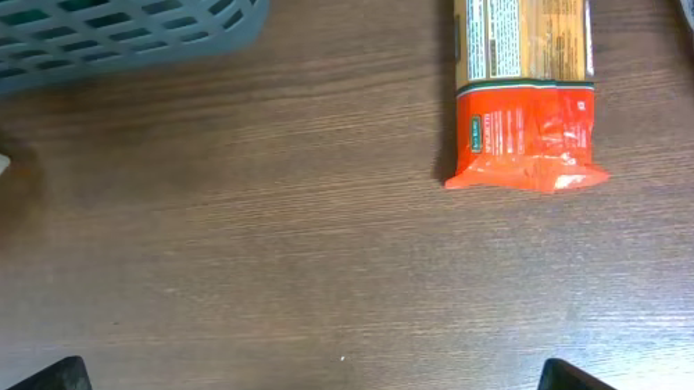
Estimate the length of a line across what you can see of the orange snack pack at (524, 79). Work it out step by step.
Actual size: about 8.3 cm
Opposite edges: (457, 79), (587, 79)
Size in pixels = 587 - 457 = 130 px
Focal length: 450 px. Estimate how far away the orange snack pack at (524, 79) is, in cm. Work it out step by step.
Depth = focal length * actual size / size in pixels = 450 * 8.3 / 130 = 28.7 cm
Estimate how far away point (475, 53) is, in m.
0.30
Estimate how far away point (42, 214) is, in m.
0.37
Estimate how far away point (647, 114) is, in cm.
30.4
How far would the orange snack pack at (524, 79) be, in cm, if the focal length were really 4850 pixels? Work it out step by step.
Depth = focal length * actual size / size in pixels = 4850 * 8.3 / 130 = 309.7 cm
